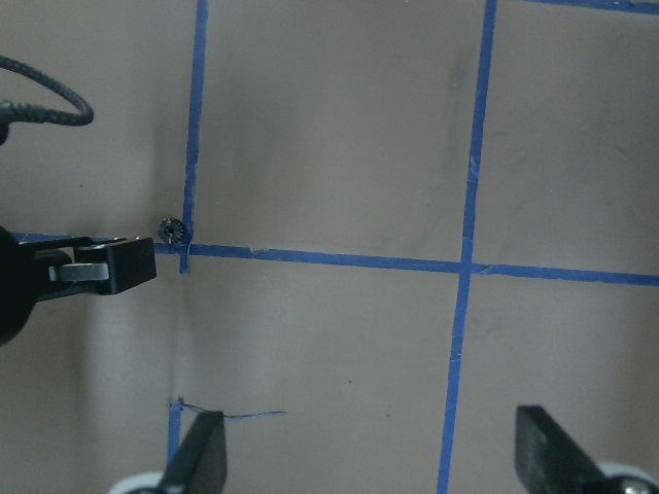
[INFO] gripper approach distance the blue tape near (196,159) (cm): 26.1
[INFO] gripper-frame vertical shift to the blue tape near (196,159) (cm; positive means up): 10.8
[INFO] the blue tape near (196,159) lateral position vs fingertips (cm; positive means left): 13.0
